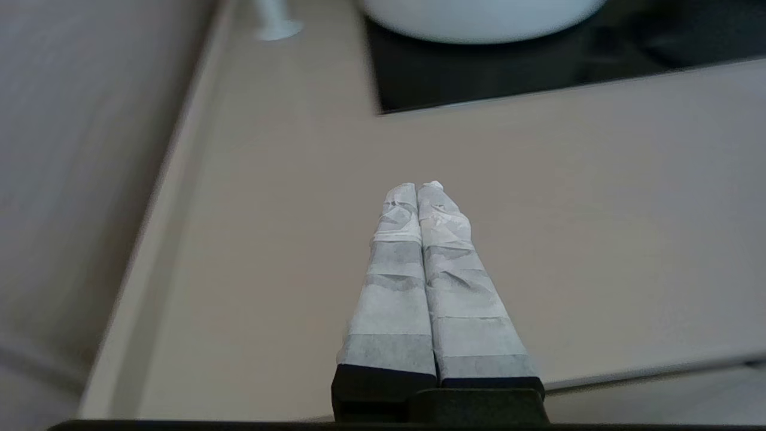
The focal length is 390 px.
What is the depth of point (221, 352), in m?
0.262
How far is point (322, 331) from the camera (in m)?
0.263
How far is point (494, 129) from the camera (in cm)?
37.1
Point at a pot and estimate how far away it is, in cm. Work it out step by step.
Pixel: (478, 18)
Opposite edges: (376, 22), (579, 22)
Size in the image = 579 - 376 = 203 px
True size ≈ 24.1 cm
Depth = focal length · true size / size in the image = 390 · 24.1 / 203 = 46.3 cm
